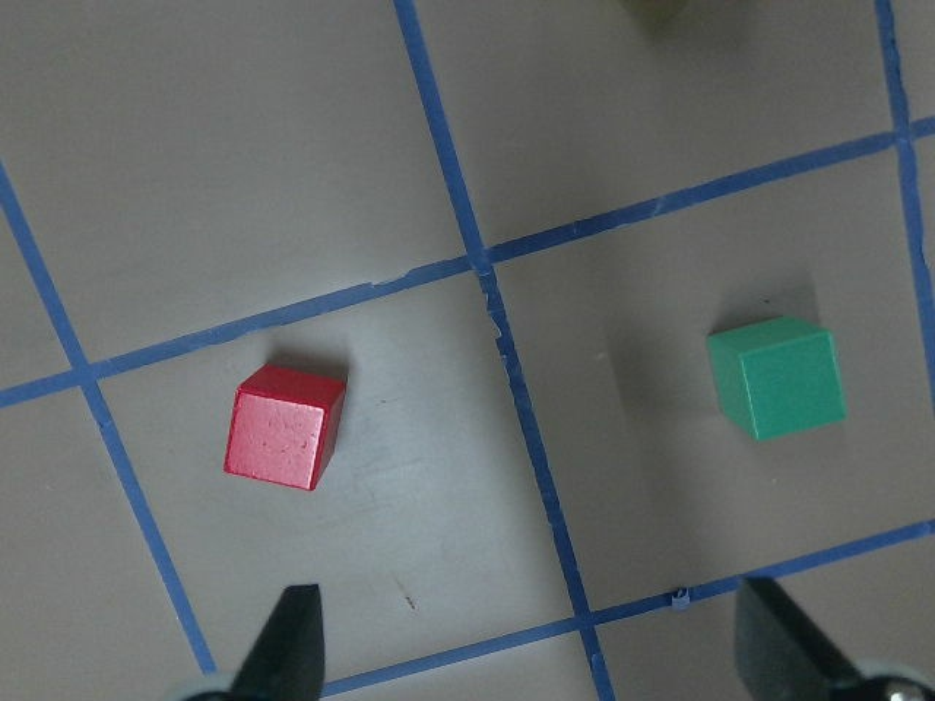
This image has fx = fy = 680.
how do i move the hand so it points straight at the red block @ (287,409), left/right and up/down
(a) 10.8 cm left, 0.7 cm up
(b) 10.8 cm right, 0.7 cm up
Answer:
(a)
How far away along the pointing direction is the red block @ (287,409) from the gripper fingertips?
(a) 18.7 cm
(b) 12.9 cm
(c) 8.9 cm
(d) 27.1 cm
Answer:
(a)
